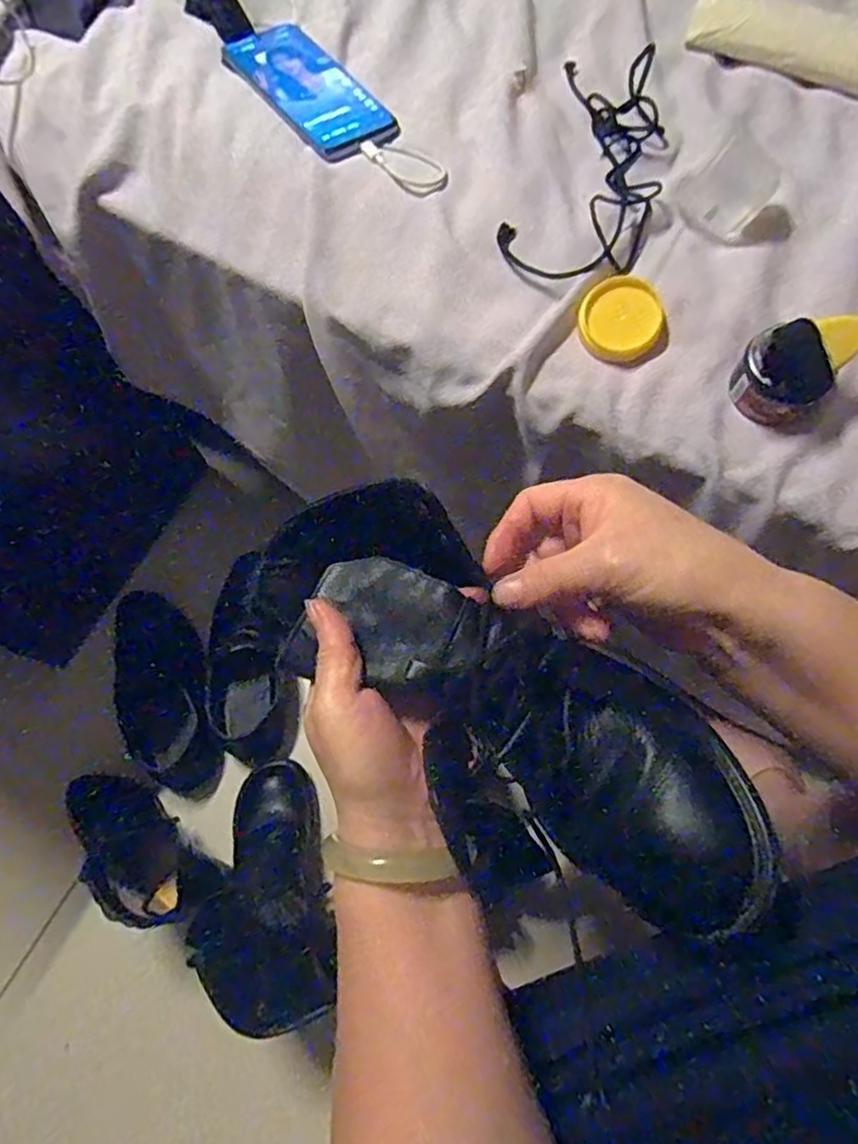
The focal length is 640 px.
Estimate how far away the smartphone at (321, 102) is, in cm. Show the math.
Edges: (259, 31), (377, 144)
Physical size parallel to the image plane: about 13.2 cm
Size in pixels = sqrt((377 - 259)^2 + (144 - 31)^2) = 163 px
Depth = focal length * physical size / size in pixels = 640 * 13.2 / 163 = 51.8 cm
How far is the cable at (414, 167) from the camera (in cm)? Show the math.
Edges: (366, 142), (437, 193)
Physical size parallel to the image plane: about 6.7 cm
Size in pixels = sqrt((437 - 366)^2 + (193 - 142)^2) = 87 px
Depth = focal length * physical size / size in pixels = 640 * 6.7 / 87 = 49.3 cm
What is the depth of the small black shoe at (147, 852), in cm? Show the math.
Edges: (68, 785), (192, 913)
Physical size parallel to the image plane: about 20.1 cm
Size in pixels = sqrt((192 - 68)^2 + (913 - 785)^2) = 178 px
Depth = focal length * physical size / size in pixels = 640 * 20.1 / 178 = 72.3 cm
